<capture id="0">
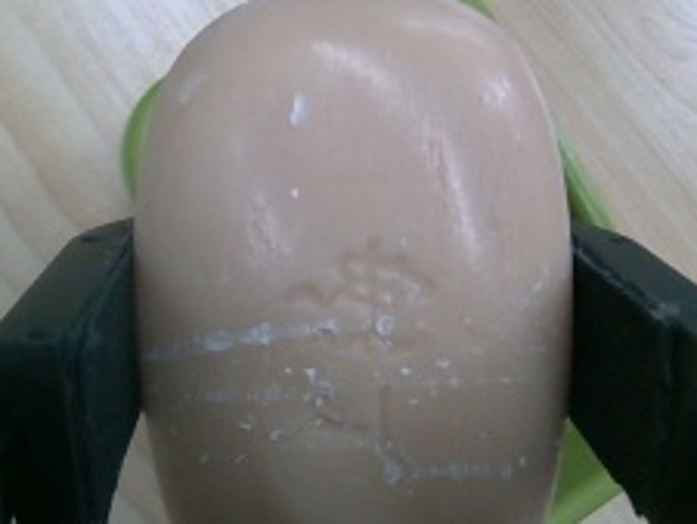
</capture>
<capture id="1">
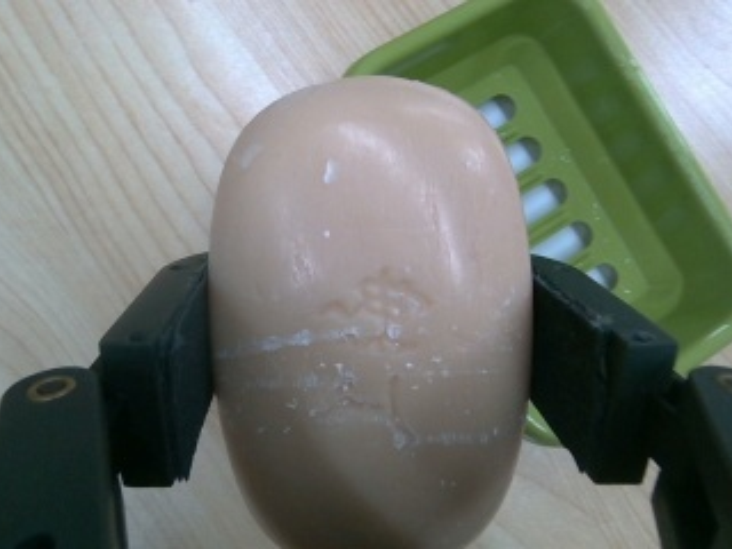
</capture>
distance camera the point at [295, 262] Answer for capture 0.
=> 7.6 cm.
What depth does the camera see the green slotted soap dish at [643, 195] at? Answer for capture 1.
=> Somewhere near 17.1 cm.
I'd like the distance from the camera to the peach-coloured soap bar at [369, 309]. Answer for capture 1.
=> About 7.7 cm.
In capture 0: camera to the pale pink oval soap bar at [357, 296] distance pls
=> 7.6 cm or so.
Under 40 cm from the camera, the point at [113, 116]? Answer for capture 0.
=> yes
